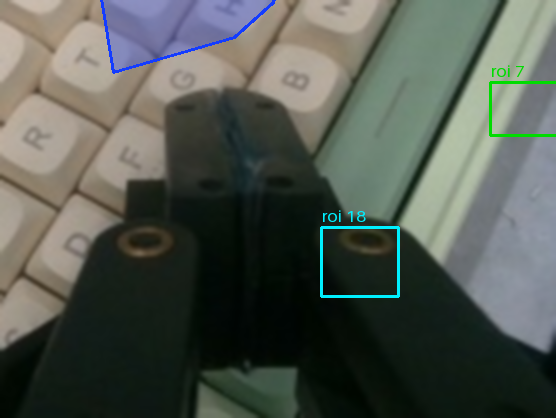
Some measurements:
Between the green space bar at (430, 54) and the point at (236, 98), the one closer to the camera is the point at (236, 98).
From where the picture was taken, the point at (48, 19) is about 12.2 centimeters away.
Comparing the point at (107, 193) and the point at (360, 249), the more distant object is the point at (107, 193).
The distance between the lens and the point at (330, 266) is 7.6 centimeters.
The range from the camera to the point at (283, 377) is 10.7 centimeters.
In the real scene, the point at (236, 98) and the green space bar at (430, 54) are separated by 4.3 centimeters, point to point.
